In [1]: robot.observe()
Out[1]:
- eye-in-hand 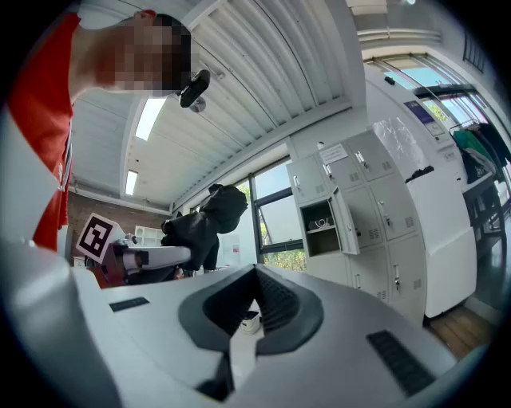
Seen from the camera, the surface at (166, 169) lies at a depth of 2.3m.
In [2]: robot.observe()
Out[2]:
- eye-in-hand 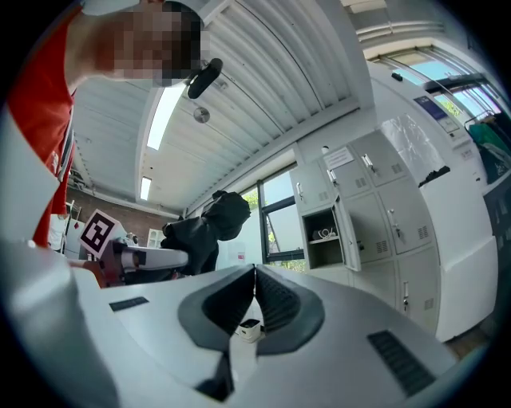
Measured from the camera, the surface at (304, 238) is 0.8m away.
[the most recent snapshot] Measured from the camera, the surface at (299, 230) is 1.7m away.
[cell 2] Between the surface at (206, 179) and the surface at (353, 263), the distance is 3.0m.
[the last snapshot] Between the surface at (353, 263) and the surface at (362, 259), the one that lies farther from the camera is the surface at (362, 259).
